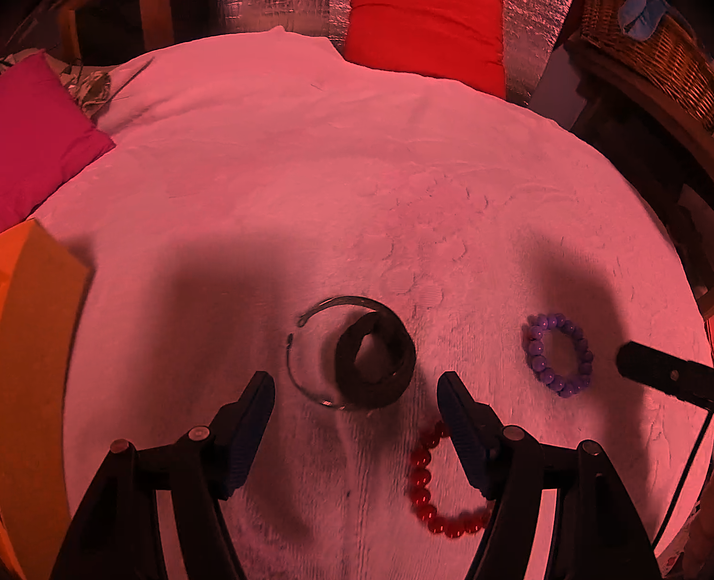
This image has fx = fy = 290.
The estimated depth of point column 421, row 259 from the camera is 17.5 centimeters.
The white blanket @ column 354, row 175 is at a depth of 21.1 centimeters.
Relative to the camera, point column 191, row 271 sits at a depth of 15.7 centimeters.
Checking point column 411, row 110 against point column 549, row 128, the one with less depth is point column 411, row 110.
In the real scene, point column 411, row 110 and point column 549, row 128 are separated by 32.6 centimeters, point to point.
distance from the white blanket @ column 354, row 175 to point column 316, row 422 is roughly 17.3 centimeters
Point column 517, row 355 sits 14.6 centimeters from the camera.
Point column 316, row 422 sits 12.1 centimeters from the camera.
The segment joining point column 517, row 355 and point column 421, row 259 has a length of 8.2 centimeters.
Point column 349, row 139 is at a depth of 24.4 centimeters.
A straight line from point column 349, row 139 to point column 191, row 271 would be 18.0 centimeters long.
